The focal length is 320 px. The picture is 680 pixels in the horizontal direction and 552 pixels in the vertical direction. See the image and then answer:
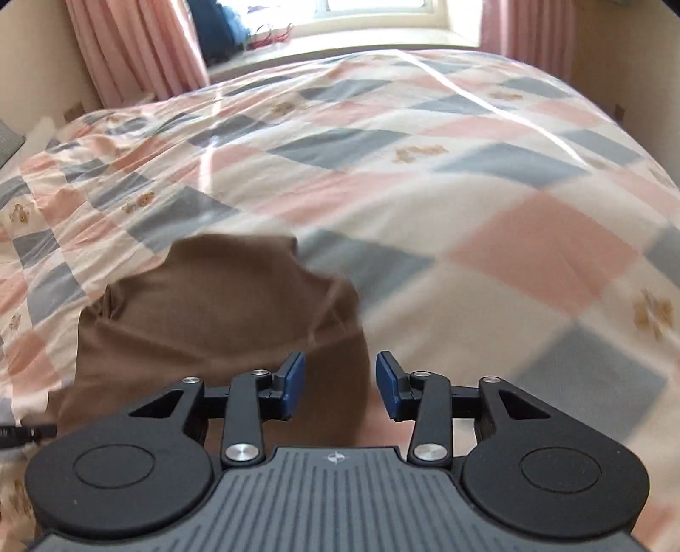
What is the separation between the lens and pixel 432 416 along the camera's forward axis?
72 millimetres

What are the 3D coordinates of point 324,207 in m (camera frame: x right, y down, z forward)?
(-0.016, -0.094, 0.351)

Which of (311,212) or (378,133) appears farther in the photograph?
(378,133)

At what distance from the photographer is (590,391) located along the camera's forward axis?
0.184 metres

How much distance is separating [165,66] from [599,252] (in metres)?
1.795

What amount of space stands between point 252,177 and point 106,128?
788 millimetres

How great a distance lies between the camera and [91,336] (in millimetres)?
245

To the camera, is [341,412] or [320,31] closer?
[341,412]

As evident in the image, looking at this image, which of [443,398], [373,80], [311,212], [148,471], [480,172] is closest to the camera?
[148,471]

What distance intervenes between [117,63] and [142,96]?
12.89 inches

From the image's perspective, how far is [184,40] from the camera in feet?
3.434

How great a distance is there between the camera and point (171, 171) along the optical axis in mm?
498

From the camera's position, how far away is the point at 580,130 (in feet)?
1.297

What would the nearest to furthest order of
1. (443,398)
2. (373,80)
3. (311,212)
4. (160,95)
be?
(443,398) → (311,212) → (373,80) → (160,95)

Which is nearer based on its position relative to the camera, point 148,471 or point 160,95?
point 148,471

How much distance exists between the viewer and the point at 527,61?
105.4 cm

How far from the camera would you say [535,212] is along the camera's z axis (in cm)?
25.9

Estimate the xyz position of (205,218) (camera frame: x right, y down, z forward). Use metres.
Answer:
(-0.182, -0.098, 0.401)

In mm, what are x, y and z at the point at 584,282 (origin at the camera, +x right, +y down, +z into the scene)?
(222, -7, 226)

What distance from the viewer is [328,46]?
1.297m

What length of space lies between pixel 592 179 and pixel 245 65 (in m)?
1.652

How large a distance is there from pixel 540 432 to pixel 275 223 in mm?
338

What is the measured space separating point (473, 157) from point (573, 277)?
178mm
